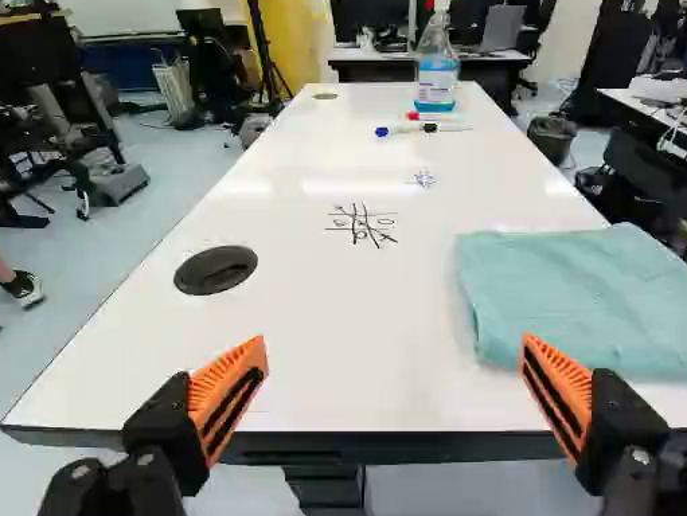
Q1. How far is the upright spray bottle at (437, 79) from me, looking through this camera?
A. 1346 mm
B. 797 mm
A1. B

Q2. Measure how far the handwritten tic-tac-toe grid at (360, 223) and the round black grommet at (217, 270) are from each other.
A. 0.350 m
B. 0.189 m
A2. B

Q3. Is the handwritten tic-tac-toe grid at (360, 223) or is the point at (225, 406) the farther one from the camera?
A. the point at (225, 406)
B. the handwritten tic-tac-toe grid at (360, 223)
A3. B

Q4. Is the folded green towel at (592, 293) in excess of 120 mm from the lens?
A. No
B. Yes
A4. B

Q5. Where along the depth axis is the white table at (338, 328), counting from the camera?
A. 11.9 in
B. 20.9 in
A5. A

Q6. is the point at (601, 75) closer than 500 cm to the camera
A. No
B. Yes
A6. B

